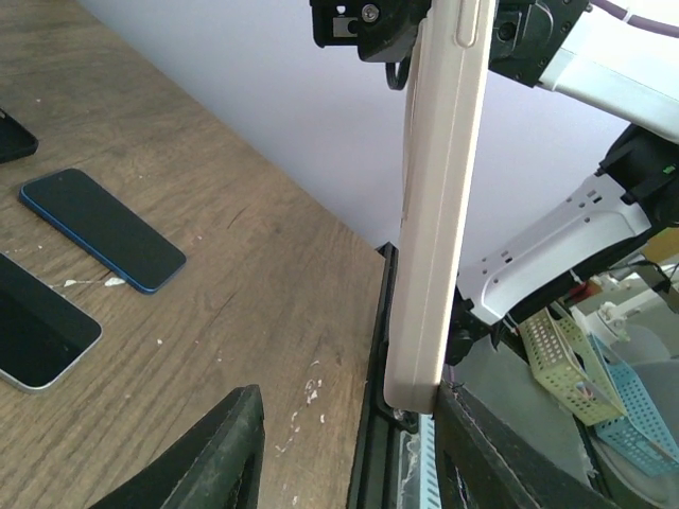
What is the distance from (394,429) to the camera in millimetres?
491

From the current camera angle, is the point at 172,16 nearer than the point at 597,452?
Yes

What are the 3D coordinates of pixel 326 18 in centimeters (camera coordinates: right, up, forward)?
(-0.8, 11.6, 19.9)

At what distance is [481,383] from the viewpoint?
709 millimetres

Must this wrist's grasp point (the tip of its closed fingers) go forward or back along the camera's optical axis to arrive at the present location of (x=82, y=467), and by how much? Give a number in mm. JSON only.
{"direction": "forward", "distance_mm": 176}

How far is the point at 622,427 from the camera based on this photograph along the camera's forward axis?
0.885 meters

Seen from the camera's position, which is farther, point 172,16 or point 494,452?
point 172,16

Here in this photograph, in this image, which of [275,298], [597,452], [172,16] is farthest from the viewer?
[597,452]

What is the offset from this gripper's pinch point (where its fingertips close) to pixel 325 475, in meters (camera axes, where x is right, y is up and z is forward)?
(-0.018, -0.170, 0.294)

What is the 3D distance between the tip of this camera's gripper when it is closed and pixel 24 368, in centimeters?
28.9

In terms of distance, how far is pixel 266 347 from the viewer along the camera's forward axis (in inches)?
17.62

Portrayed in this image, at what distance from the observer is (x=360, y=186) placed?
0.788 m

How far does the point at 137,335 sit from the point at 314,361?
19.8cm

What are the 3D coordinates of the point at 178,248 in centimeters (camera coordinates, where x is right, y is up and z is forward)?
(-18.1, 1.0, 45.4)

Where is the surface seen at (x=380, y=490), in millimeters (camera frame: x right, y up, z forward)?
(37, -236, 419)

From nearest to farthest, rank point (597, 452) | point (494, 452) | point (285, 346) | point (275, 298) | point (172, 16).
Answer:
point (494, 452)
point (285, 346)
point (275, 298)
point (172, 16)
point (597, 452)

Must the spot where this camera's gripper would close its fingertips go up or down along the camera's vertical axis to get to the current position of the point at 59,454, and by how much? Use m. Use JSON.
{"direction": "down", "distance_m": 0.093}

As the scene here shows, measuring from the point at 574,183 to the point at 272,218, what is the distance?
1.734 ft

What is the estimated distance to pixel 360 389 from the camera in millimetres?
501

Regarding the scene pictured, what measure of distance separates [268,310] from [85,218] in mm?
209

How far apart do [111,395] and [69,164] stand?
10.15 inches

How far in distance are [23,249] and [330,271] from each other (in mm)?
379

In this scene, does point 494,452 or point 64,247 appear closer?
point 494,452

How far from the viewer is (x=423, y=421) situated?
1.742ft

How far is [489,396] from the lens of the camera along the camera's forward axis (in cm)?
70.1

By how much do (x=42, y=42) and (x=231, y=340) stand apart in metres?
0.470

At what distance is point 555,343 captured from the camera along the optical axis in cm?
87.1
